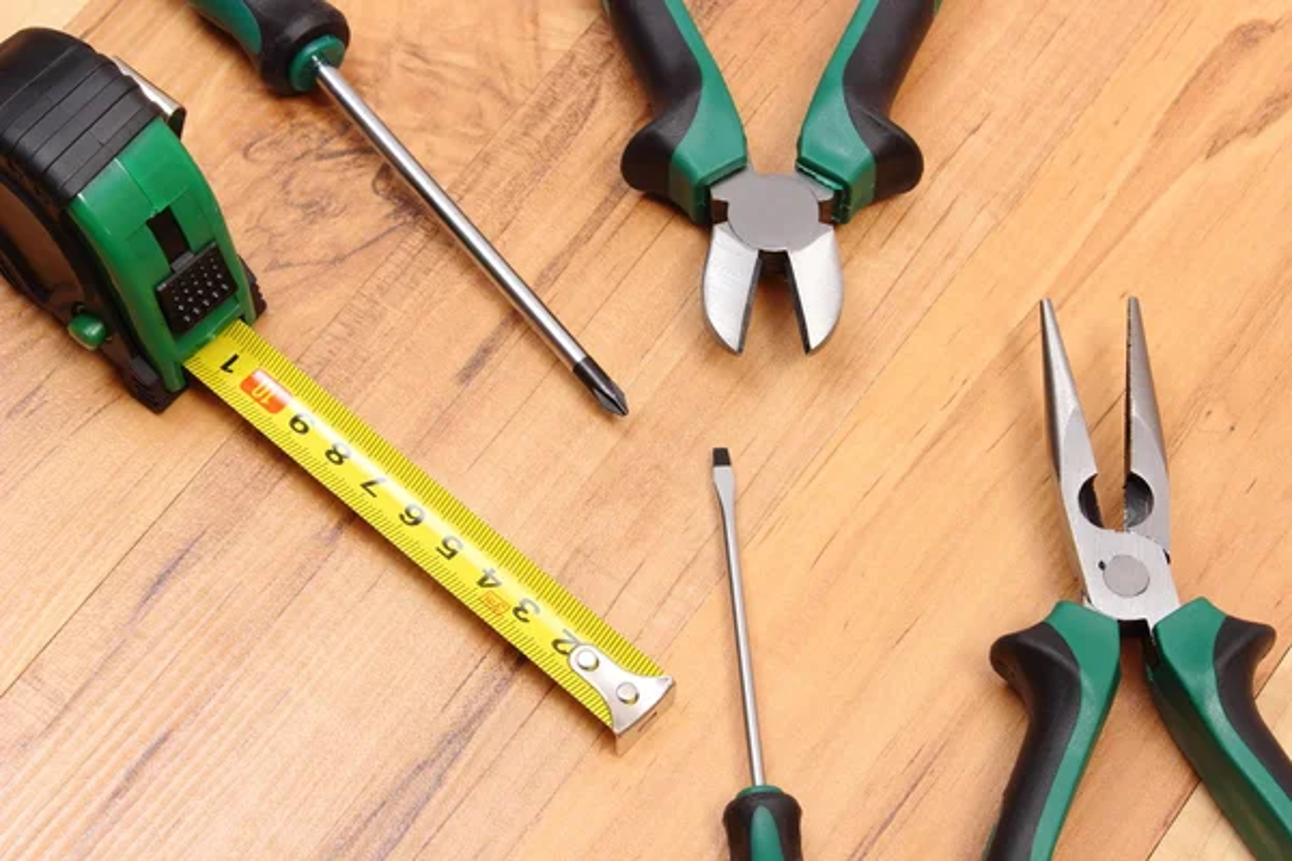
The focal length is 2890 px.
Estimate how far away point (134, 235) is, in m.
0.541
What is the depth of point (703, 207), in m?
0.590
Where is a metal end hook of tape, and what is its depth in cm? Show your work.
Pixel: (623, 694)
Edge pixels: (578, 648), (649, 724)
Size in pixels = sqrt((649 - 578)^2 + (724 - 648)^2) = 104 px
True size: about 2.0 cm
Depth = focal length * true size / size in pixels = 2890 * 2.0 / 104 = 55.6 cm
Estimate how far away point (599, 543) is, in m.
0.574
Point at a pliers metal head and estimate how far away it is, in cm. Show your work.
Pixel: (1148, 489)
Edge pixels: (1045, 300), (1144, 631)
Size in pixels = sqrt((1144 - 1045)^2 + (631 - 300)^2) = 345 px
True size: about 6.6 cm
Depth = focal length * true size / size in pixels = 2890 * 6.6 / 345 = 55.3 cm
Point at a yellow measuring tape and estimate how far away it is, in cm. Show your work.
Pixel: (436, 532)
Edge pixels: (212, 343), (655, 713)
Size in pixels = sqrt((655 - 212)^2 + (713 - 343)^2) = 577 px
True size: about 11.3 cm
Depth = focal length * true size / size in pixels = 2890 * 11.3 / 577 = 56.6 cm
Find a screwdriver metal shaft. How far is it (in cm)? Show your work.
Pixel: (476, 244)
Edge pixels: (317, 59), (627, 412)
Size in pixels = sqrt((627 - 317)^2 + (412 - 59)^2) = 470 px
True size: about 9.5 cm
Depth = focal length * true size / size in pixels = 2890 * 9.5 / 470 = 58.4 cm
